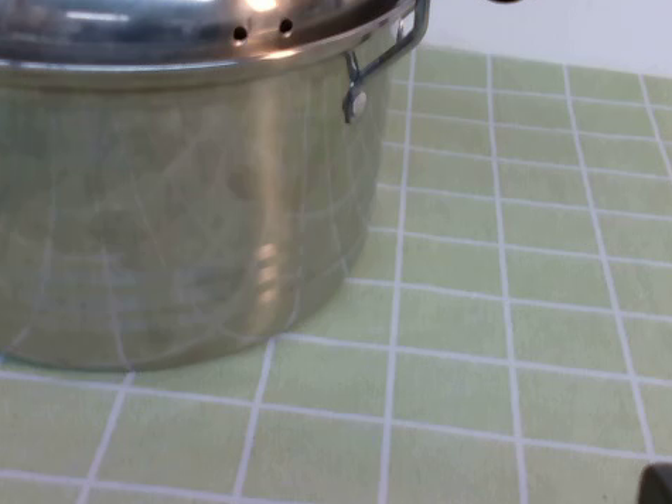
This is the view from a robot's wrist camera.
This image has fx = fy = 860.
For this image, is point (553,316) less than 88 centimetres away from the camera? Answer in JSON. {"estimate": true}
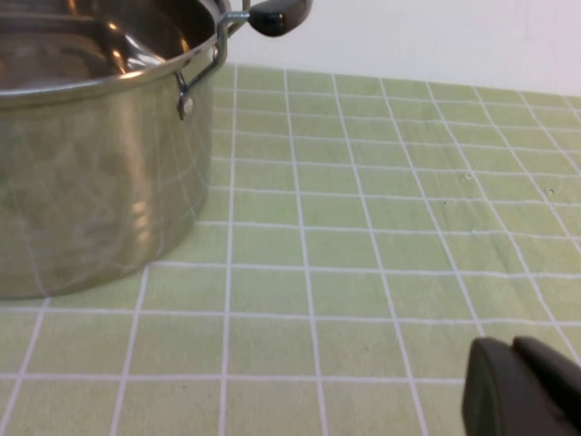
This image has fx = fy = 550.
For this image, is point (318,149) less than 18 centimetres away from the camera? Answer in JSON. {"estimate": false}
